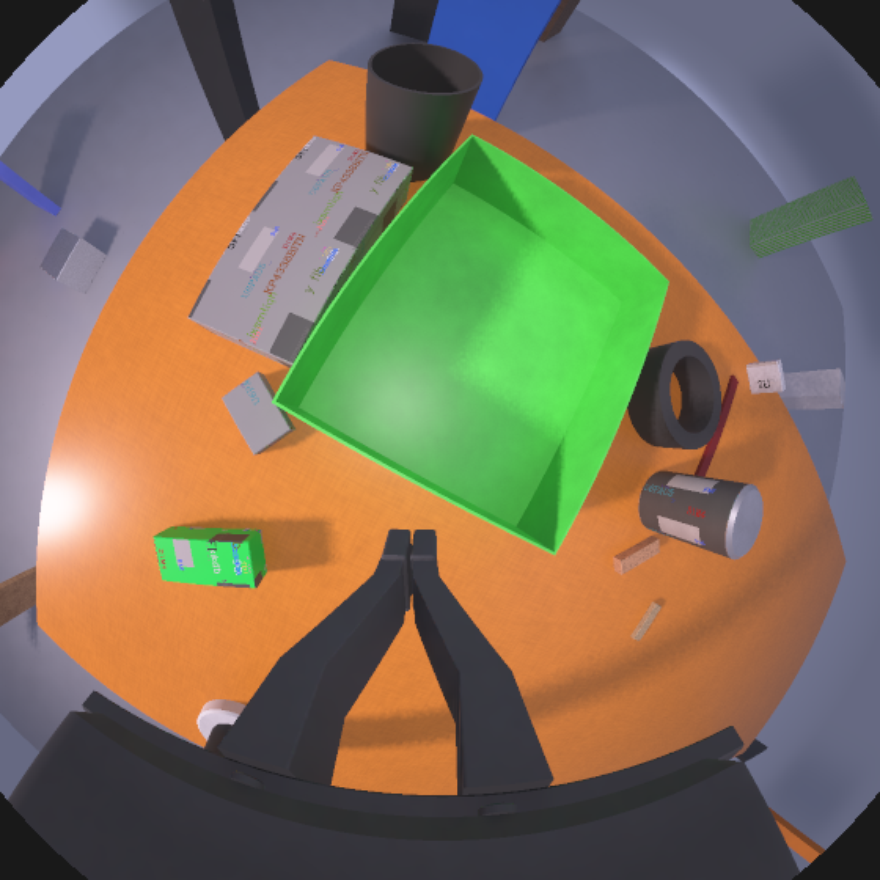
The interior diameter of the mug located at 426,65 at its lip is 8.1 cm.
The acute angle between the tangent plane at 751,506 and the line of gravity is 90°.
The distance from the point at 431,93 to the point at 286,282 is 16.8 cm.
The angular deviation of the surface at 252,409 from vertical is 90°.
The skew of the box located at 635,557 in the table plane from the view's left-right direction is 15°.
